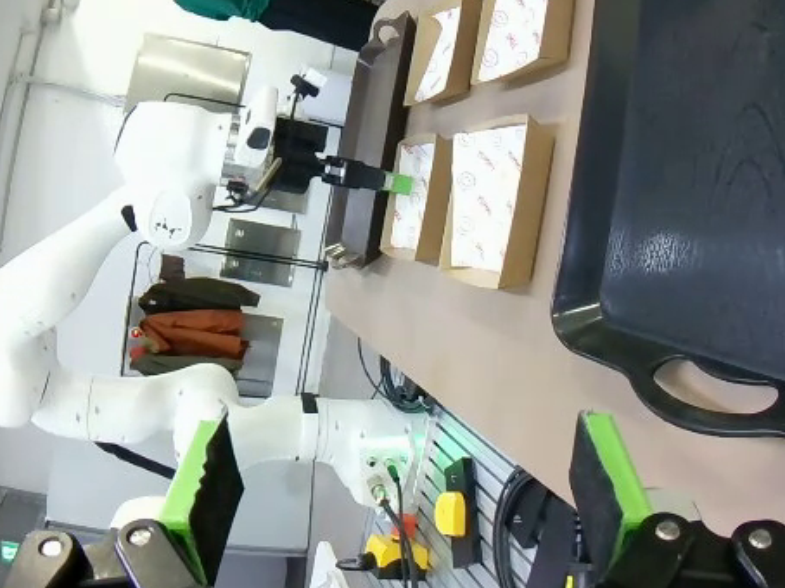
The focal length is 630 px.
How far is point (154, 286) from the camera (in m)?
3.804
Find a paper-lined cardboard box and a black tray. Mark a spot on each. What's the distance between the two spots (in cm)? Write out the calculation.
Paper-lined cardboard box: at (424, 158), depth ≈ 74.8 cm
Black tray: at (754, 236), depth ≈ 28.6 cm
Offset in the image plane ≈ 18.0 cm
Depth offset = 74.8 - 28.6 = 46.2 cm
Total distance = √(offset in the image plane² + depth offset²) = √(18.0² + 46.2²) = 49.6 cm
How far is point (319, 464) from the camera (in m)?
4.221
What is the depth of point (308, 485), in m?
4.323
